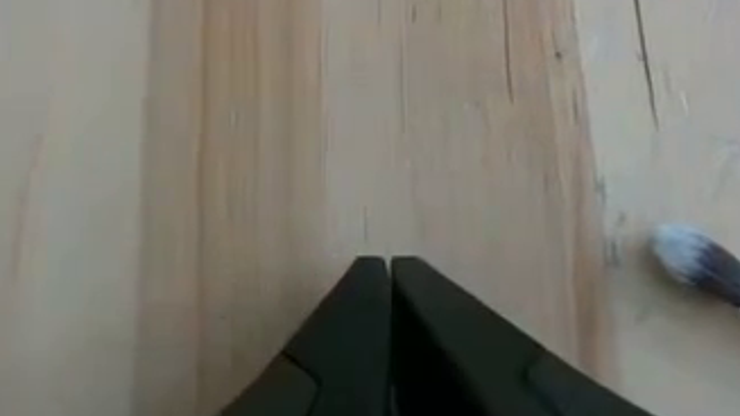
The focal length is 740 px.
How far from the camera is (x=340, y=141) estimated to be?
4.58 inches

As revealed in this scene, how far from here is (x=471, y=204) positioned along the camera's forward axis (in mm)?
113

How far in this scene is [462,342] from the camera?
3.21 inches

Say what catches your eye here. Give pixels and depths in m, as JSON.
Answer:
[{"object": "grey tuft", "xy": [704, 261], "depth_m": 0.106}]

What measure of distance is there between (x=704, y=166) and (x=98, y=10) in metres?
0.101

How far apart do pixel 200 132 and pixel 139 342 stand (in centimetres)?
3.4

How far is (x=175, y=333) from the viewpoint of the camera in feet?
0.358

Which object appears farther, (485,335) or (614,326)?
(614,326)

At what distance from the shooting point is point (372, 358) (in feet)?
0.250

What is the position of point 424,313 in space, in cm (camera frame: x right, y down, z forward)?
(0.6, 1.3, 9.1)

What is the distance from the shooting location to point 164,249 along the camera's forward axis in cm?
11.2

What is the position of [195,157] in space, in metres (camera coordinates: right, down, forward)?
(-0.028, -0.008, 0.116)

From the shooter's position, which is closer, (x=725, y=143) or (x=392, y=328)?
(x=392, y=328)

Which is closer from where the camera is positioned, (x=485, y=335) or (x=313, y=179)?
(x=485, y=335)

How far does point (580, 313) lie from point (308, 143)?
48mm

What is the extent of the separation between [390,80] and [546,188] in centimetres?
3.0

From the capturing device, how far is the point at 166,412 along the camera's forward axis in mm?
106

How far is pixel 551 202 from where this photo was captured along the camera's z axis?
11.3 cm
